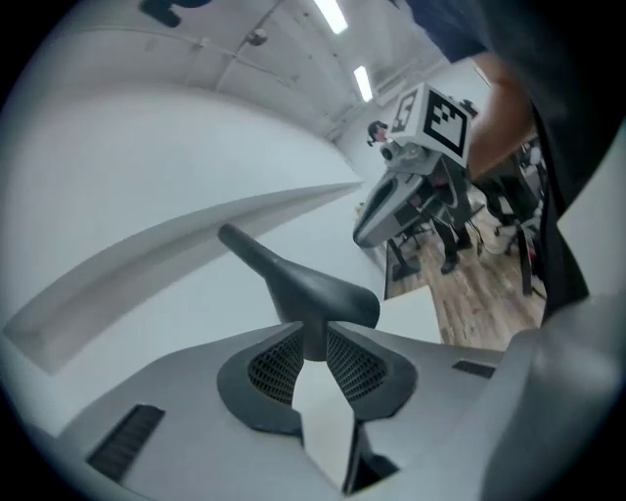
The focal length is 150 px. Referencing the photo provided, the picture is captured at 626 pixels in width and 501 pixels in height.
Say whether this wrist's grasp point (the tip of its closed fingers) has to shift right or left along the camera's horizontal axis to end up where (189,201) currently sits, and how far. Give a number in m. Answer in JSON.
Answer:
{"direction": "left", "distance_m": 0.474}

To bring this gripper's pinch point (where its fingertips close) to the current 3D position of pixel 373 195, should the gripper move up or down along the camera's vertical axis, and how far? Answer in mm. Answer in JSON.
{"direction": "up", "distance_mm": 132}

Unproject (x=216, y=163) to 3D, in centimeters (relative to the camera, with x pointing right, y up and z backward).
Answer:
(-49.5, 43.6, -60.4)

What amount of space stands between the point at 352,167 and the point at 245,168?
12.747 feet

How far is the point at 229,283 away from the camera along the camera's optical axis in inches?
22.45

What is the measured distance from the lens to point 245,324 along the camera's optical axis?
20.99 inches

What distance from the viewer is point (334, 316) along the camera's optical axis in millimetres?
110

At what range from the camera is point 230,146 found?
73.5 cm

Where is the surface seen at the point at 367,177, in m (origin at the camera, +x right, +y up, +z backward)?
(1.587, 2.184, -4.057)

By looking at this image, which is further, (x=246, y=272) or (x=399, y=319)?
(x=246, y=272)

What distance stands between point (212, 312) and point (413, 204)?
65.8cm

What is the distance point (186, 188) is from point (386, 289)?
6.997 feet

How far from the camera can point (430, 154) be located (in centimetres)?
10.8

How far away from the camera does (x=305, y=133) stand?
2249 millimetres

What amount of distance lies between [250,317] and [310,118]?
3.53 m

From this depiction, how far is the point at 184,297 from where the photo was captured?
1.380 ft

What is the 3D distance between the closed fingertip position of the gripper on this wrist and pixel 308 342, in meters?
0.03

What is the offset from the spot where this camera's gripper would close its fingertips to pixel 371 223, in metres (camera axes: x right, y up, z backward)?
(0.055, 0.083, -0.048)

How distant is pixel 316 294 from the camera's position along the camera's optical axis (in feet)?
0.38

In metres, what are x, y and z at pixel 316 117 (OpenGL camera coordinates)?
(0.038, 2.788, -2.502)

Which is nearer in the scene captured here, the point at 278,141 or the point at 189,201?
the point at 189,201

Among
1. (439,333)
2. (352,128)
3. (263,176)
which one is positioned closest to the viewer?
(439,333)

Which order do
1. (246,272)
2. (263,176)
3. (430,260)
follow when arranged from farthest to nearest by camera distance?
(430,260) > (263,176) > (246,272)

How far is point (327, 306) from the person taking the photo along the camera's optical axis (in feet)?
0.37

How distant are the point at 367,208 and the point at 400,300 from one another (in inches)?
17.67

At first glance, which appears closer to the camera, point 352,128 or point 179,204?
point 179,204

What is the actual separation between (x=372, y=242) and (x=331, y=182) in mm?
1695
